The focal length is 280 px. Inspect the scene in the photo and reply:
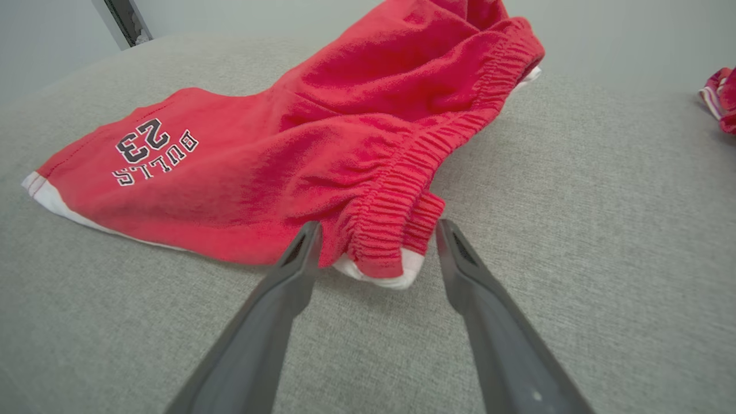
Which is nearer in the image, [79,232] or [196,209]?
[196,209]

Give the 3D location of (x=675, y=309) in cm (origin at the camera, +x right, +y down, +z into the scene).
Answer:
(14.3, 4.8, 12.4)

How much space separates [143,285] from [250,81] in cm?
22.5

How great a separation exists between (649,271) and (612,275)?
21mm

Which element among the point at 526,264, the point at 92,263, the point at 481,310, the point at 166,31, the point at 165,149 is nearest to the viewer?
the point at 481,310

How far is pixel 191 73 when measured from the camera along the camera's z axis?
32.7 cm

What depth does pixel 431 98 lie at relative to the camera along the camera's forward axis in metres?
0.153

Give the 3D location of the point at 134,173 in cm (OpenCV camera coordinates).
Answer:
(-16.4, -2.2, 19.6)

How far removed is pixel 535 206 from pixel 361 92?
0.395ft

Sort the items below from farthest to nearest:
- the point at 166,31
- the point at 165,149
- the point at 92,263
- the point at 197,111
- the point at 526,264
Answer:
1. the point at 166,31
2. the point at 197,111
3. the point at 165,149
4. the point at 92,263
5. the point at 526,264

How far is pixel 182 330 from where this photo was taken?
0.142 meters

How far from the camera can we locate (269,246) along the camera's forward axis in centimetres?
14.9

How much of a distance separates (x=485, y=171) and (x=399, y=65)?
0.087 meters

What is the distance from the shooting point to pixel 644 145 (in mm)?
199

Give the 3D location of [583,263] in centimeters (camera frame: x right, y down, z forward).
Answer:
(11.0, 3.0, 14.2)

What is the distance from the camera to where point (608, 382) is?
11.0cm

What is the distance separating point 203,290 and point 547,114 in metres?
0.276

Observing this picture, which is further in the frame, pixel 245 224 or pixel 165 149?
pixel 165 149

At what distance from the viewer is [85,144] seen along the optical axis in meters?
0.223

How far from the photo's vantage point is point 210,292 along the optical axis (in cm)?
15.1

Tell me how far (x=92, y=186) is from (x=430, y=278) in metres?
0.240

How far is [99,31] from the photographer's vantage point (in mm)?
719

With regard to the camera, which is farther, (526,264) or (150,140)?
(150,140)
